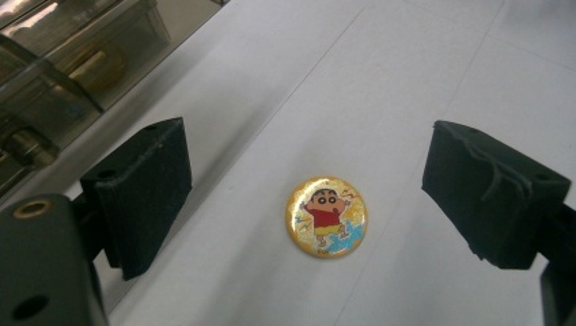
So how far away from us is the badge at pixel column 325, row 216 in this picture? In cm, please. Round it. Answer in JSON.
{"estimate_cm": 16}
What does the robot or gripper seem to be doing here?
It seems to be getting ready to pick up a small round cartoon badge.
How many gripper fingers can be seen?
Two fingers
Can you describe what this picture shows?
Two black gripper fingers are open above a pale surface where a round, gold-edged badge with a cartoon character in a red top and yellow shorts lies, with a clear container at the upper left.
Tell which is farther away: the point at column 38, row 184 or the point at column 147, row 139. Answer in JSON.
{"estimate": "point at column 38, row 184"}
